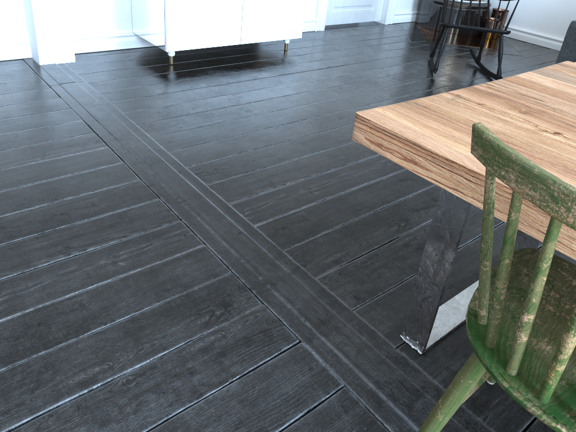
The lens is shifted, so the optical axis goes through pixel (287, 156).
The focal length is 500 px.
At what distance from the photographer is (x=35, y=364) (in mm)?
1241

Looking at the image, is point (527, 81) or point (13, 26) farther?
point (13, 26)

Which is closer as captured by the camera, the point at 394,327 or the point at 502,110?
the point at 502,110

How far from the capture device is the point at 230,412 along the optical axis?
1.18 m

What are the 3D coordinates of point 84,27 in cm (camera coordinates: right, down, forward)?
(-143, -91, 347)

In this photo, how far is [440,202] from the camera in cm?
123

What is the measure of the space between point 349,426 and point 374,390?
0.42ft

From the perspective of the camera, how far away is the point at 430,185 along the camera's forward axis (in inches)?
89.6

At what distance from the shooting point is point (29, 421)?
112 centimetres

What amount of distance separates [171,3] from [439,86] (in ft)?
6.48

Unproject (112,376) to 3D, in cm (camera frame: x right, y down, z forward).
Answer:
(-44, 55, 123)

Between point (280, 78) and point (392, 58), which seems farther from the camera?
point (392, 58)

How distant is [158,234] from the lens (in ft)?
5.79

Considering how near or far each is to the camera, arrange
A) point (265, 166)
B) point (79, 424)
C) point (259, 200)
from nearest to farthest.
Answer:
point (79, 424) → point (259, 200) → point (265, 166)

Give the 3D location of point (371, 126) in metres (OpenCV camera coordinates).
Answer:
(0.17, -0.06, 1.00)

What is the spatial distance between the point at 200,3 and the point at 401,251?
229cm

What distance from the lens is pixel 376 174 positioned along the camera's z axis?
7.63 feet

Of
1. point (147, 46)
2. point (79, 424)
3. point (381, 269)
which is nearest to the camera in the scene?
point (79, 424)

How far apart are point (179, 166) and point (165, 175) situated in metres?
0.10

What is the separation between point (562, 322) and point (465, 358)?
1.75ft

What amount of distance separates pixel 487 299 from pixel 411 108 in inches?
16.7

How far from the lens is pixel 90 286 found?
1.50 meters

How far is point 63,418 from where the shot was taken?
113 centimetres
